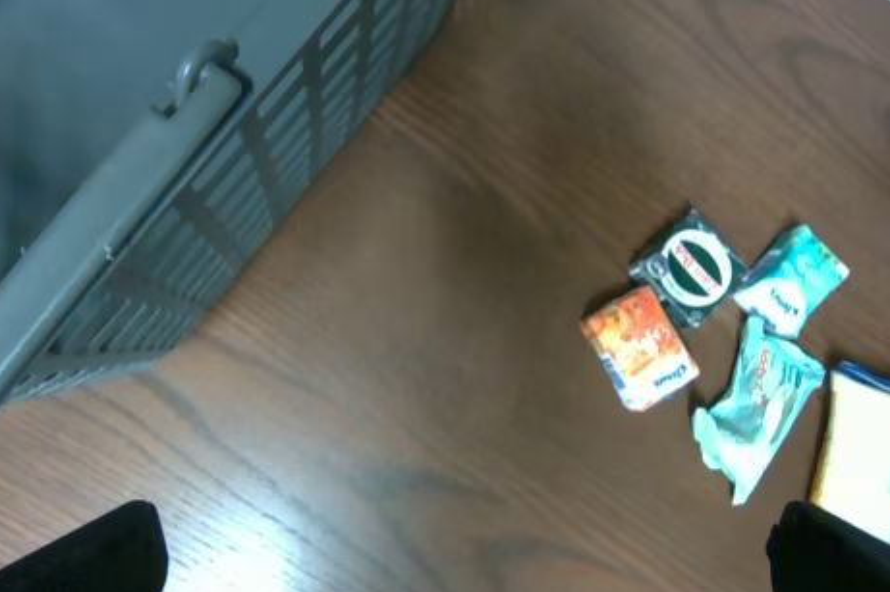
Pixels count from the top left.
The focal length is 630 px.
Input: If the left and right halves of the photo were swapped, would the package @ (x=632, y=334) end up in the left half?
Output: Yes.
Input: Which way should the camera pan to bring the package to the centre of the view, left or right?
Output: Right.
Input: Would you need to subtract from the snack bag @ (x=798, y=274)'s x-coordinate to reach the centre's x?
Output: Yes.
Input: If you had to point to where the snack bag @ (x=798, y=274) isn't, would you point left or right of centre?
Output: Left.
